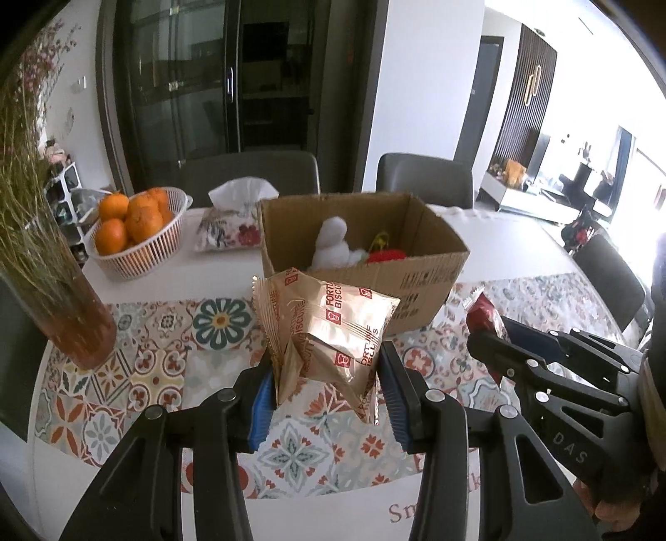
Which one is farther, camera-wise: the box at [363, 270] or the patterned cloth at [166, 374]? The patterned cloth
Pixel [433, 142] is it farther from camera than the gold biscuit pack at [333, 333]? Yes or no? Yes
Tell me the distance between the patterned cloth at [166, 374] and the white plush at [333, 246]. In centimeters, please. 30.2 centimeters
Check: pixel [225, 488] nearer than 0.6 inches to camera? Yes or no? No
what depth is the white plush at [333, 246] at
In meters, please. 0.359 meters
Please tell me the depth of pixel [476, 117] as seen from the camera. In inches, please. 87.4 inches
